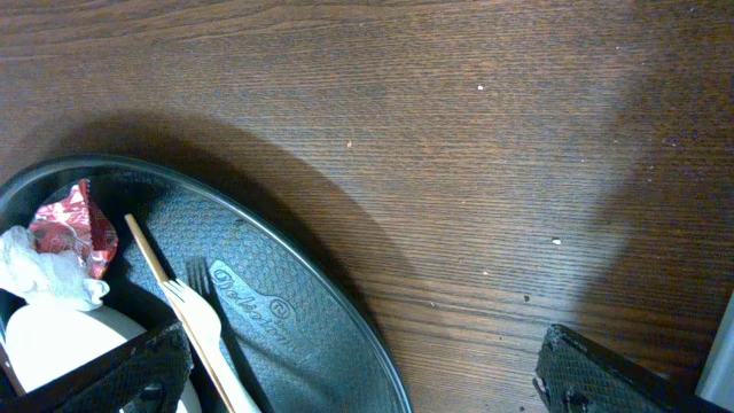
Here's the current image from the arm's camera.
How far off is the chopstick at pixel (139, 235) from whoever took this picture? Measure in cm.
24.4 centimeters

does the fork at pixel (200, 314) fall within 37 centimeters of gripper tips
Yes

After going 5.7 centimeters forward, am I still short of the white tissue at pixel (44, 277)?
Yes

Where does the chopstick at pixel (139, 235) sit, left or right, with respect to the gripper?
Left

